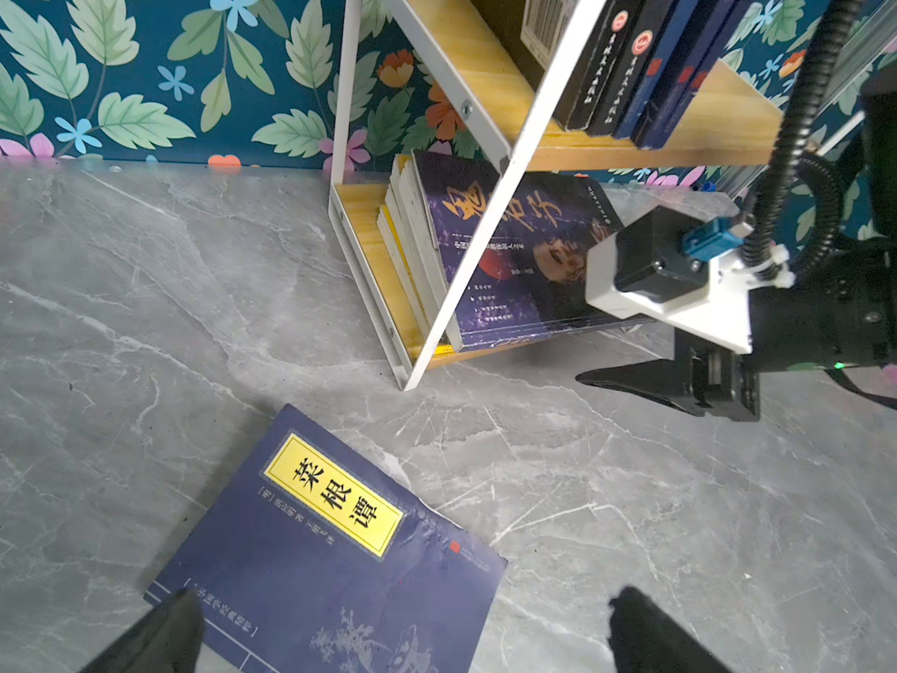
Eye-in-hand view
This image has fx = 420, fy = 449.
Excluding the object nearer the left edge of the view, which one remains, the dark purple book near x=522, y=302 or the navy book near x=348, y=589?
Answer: the dark purple book
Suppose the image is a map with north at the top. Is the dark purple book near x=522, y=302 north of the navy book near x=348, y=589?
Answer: yes
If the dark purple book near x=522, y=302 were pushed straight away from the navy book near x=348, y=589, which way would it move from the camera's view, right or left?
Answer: right
